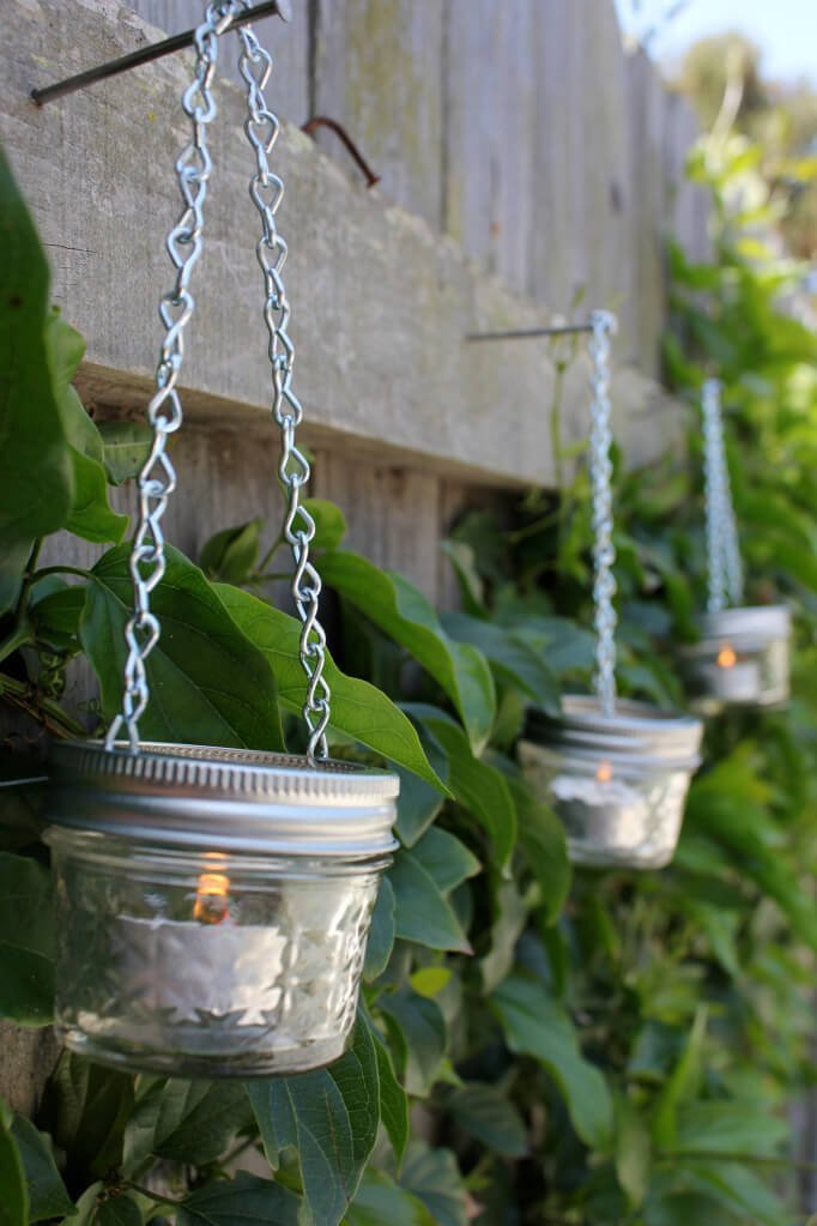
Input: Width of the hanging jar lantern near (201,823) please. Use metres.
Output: 0.071 m
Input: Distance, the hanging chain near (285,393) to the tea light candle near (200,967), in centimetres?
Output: 13.8 cm
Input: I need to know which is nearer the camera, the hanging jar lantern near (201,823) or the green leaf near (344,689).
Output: The hanging jar lantern
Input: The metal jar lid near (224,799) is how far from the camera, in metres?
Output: 0.388 m
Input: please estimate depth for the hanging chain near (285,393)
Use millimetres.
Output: 451 mm
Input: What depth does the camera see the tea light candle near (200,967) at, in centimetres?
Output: 39.6 cm
